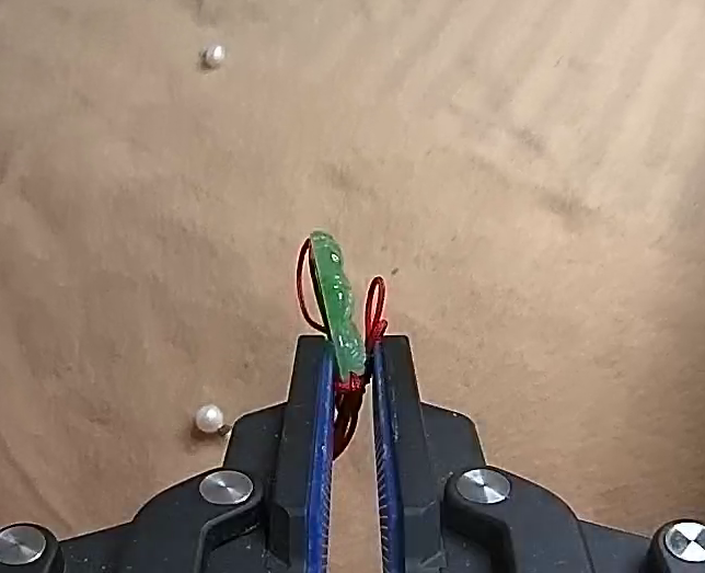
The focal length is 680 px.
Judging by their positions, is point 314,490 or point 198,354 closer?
point 314,490

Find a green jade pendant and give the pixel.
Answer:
(338, 295)

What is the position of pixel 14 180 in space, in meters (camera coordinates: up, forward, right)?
(0.045, 0.281, -0.156)

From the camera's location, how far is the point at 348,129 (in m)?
0.258

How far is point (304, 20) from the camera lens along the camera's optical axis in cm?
29.0

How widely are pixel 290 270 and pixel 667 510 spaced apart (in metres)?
0.149

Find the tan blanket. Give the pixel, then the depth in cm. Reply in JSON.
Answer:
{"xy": [476, 67], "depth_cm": 26.1}

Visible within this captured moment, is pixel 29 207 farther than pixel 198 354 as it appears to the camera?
Yes

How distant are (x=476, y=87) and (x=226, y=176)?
10.6cm

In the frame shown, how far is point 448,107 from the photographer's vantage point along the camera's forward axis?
254mm

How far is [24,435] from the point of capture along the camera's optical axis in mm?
227

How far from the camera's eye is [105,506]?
21.1 centimetres

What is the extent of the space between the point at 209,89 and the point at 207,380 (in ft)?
0.431

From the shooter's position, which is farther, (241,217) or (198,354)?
(241,217)

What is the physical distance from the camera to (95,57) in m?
0.306

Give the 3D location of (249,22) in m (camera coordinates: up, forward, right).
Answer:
(0.122, 0.296, -0.049)

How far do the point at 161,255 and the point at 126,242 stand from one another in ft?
0.058

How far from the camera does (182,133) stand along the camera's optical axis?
0.897ft

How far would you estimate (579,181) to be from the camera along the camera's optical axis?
0.230 metres
